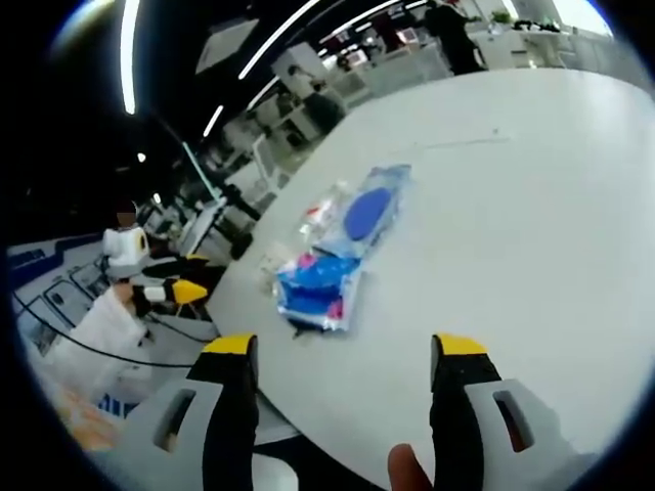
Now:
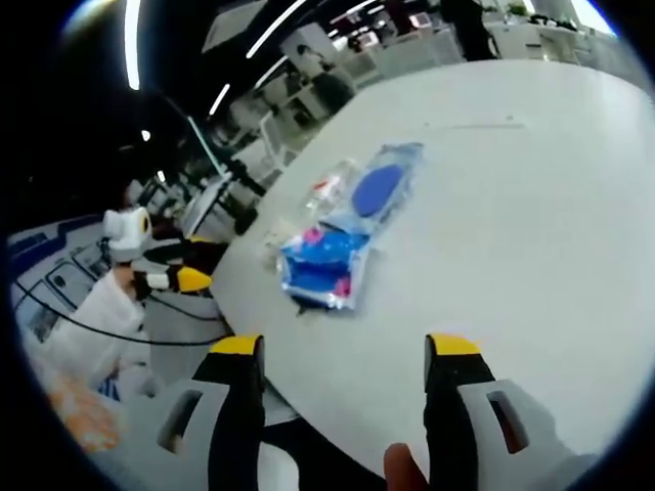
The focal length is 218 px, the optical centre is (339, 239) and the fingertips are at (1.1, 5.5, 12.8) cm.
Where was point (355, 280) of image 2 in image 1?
[347, 303]
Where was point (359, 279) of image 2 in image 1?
[351, 302]
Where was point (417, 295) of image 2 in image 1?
[407, 314]
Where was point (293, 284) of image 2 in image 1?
[288, 308]
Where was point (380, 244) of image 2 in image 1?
[370, 267]
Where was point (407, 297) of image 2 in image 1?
[398, 316]
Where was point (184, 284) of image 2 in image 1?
[180, 297]
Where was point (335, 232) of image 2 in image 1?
[327, 257]
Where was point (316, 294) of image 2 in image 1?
[311, 316]
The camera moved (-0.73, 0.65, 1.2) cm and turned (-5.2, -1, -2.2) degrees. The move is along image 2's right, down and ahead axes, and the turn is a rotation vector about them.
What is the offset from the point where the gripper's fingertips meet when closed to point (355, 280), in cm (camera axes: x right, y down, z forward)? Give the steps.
In image 1: (347, 303)
Lens distortion: small
Without the rotation = (347, 303) rotated by (5.2, 1, 2.2) degrees = (349, 282)
Disparity in x = 349 - 355 = -6 px, too small to triangulate
Depth: about 25.7 cm
Right of the camera = (x - centre x) * depth / focal length = (355 - 339) * 25.7 / 218 = 1.9 cm
Down from the camera = (y - centre y) * depth / focal length = (280 - 239) * 25.7 / 218 = 4.8 cm
Offset = (right, down, depth) - fingertips = (1.9, 4.8, 25.7) - (1.1, 5.5, 12.8) = (0.8, -0.7, 12.9) cm
Between the fingers? no
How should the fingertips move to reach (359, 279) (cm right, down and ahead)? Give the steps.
In image 1: (351, 302)
Lens distortion: small
Without the rotation = (351, 302) rotated by (5.2, 1, 2.2) degrees = (353, 282)
Disparity in x = 353 - 359 = -6 px, too small to triangulate
Depth: about 26.1 cm
Right of the camera = (x - centre x) * depth / focal length = (359 - 339) * 26.1 / 218 = 2.4 cm
Down from the camera = (y - centre y) * depth / focal length = (279 - 239) * 26.1 / 218 = 4.8 cm
Offset = (right, down, depth) - fingertips = (2.4, 4.8, 26.1) - (1.1, 5.5, 12.8) = (1.3, -0.7, 13.3) cm
Between the fingers? no
